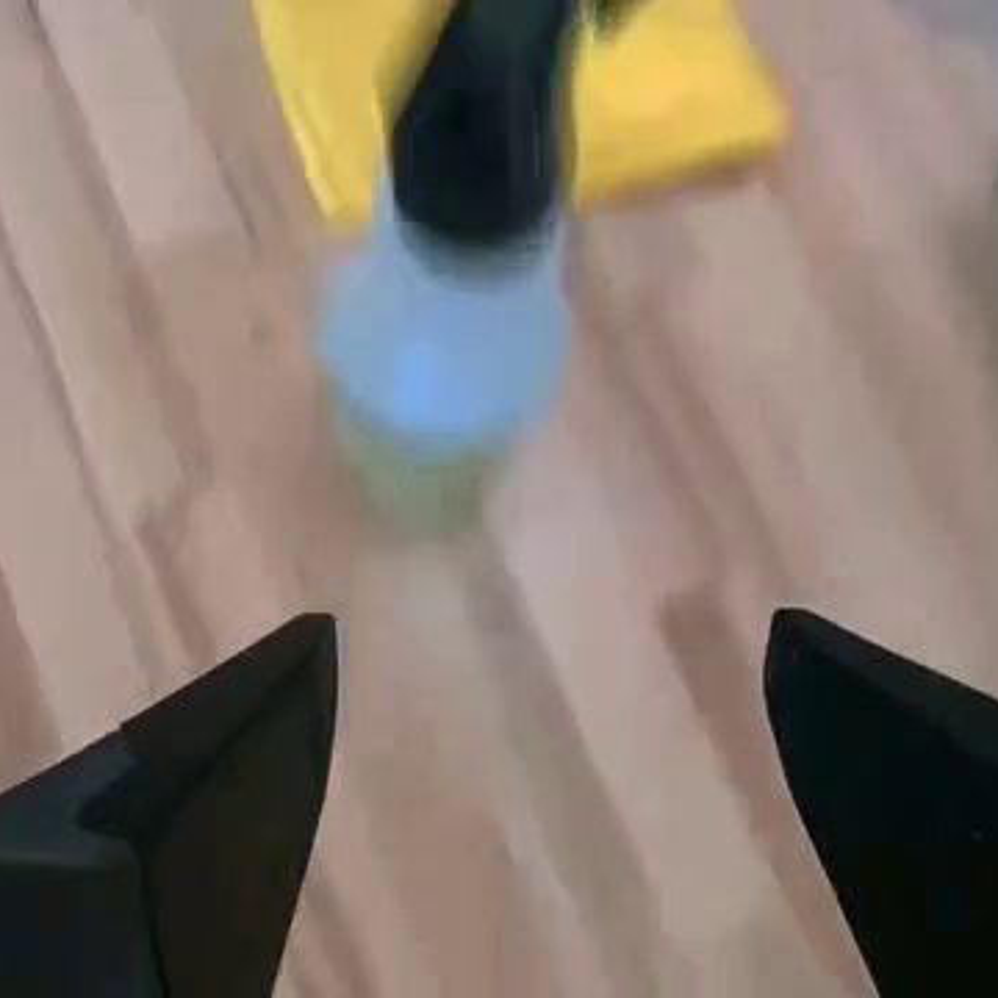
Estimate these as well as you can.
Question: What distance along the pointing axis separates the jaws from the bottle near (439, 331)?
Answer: Around 13.4 centimetres forward.

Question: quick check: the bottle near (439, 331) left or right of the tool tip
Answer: Left, judging by the image.

